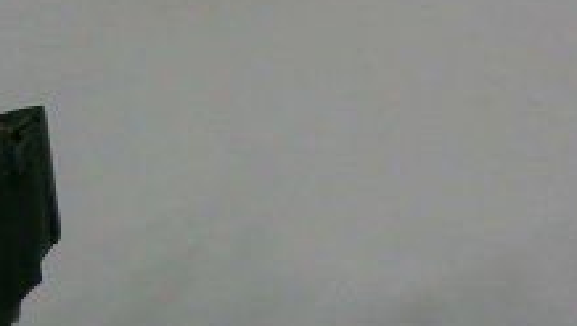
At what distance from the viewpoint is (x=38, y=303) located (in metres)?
0.171

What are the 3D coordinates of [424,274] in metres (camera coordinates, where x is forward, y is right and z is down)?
(0.181, 0.042, 0.034)

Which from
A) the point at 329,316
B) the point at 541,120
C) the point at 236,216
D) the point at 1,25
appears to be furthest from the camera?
the point at 1,25

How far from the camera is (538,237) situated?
0.192 metres

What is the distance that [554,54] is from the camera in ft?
0.861

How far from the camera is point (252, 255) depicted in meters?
0.184

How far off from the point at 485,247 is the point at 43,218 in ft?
0.473

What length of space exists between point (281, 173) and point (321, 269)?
0.042 m

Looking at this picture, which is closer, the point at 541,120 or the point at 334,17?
the point at 541,120

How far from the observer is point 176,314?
17.0cm

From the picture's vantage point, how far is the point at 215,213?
195mm

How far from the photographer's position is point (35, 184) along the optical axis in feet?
0.274

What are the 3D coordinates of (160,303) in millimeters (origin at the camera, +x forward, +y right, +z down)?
(172, -38, 41)

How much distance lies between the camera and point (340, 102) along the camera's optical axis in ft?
0.774

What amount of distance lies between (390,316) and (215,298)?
51 mm

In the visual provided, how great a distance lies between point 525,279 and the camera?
7.12 inches

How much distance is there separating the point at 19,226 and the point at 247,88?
0.166 meters

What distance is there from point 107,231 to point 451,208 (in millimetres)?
116

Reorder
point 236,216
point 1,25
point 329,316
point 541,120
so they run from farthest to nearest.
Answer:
point 1,25
point 541,120
point 236,216
point 329,316

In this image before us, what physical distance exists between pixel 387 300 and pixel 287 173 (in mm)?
58

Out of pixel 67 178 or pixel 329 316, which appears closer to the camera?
pixel 329 316

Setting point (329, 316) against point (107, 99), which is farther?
point (107, 99)

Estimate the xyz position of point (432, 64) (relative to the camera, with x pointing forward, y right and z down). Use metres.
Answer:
(0.254, 0.064, -0.044)
